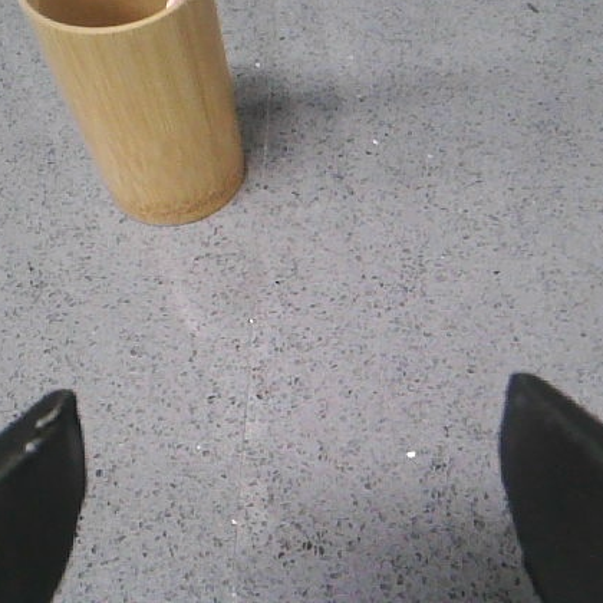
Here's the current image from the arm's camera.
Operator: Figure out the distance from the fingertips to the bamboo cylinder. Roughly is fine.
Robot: Approx. 21 cm
